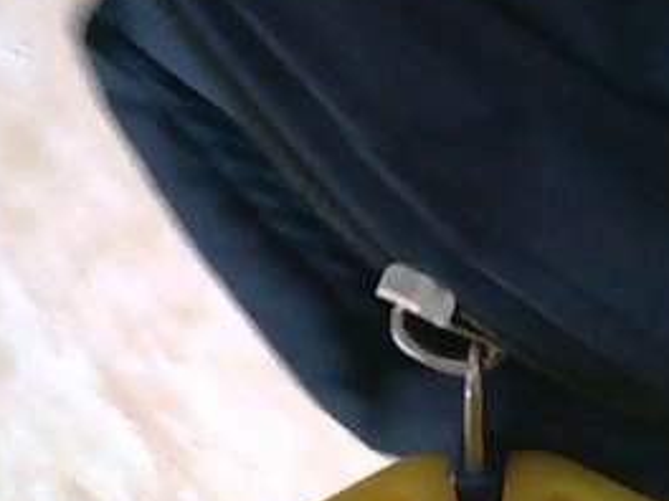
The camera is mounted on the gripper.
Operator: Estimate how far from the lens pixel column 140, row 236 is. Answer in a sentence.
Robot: From the lens, pixel column 140, row 236 is about 8.3 inches away.
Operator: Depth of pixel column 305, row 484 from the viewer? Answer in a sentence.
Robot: Looking through the camera, pixel column 305, row 484 is about 7.7 inches away.
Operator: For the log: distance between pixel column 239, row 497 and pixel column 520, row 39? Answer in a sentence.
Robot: Pixel column 239, row 497 and pixel column 520, row 39 sit about 4.7 inches from each other.
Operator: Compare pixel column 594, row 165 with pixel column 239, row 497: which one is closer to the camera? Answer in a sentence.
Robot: Of the two, pixel column 594, row 165 and pixel column 239, row 497, the one nearest the camera is pixel column 594, row 165.
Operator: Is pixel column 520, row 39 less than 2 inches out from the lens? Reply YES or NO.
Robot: NO
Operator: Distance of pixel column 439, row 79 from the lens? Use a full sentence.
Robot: The camera's distance to pixel column 439, row 79 comes out to 5.0 inches.
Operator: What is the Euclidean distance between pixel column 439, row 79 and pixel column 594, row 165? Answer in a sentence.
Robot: From pixel column 439, row 79 to pixel column 594, row 165 it is 0.9 inches.
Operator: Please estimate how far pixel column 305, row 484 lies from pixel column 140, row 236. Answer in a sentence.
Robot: Measured in 3D, the distance from pixel column 305, row 484 to pixel column 140, row 236 is 2.4 inches.
